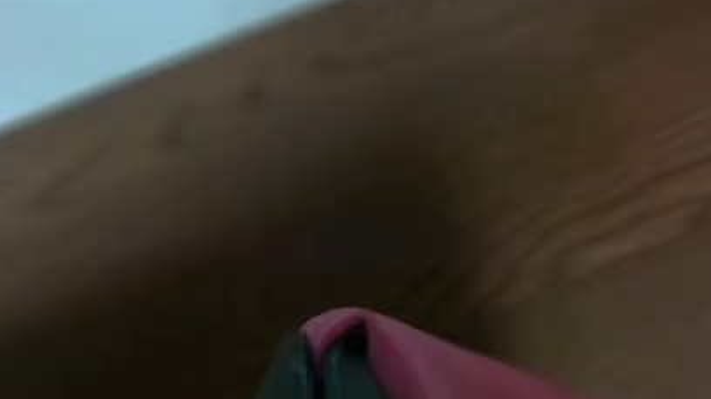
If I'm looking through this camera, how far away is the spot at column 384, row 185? 49.2 cm
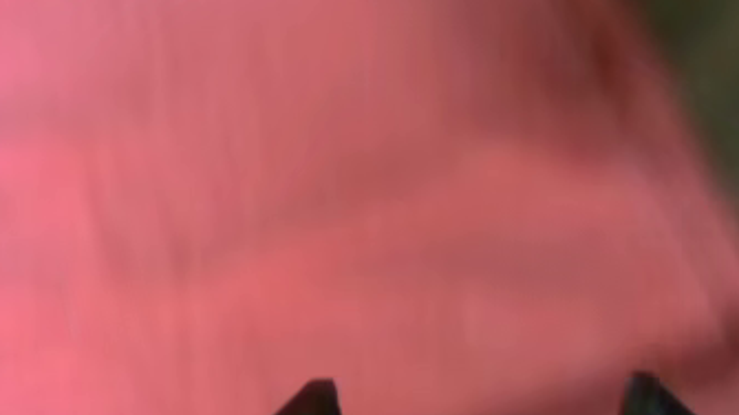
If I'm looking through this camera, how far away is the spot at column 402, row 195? 21.2 cm
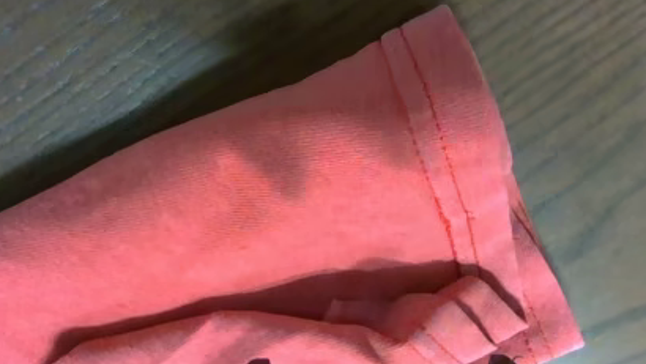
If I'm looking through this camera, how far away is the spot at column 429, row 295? 15.5 cm
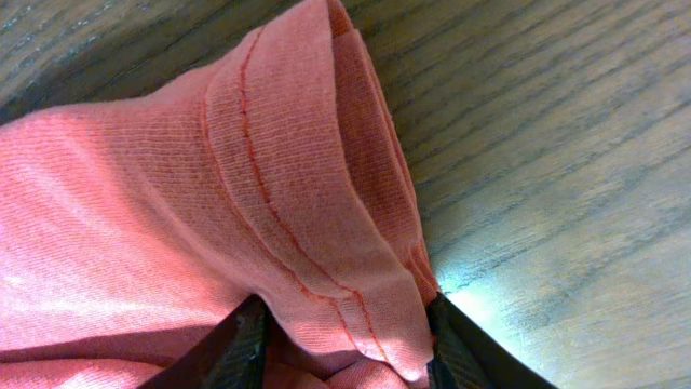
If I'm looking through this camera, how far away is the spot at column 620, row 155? 8.2 cm
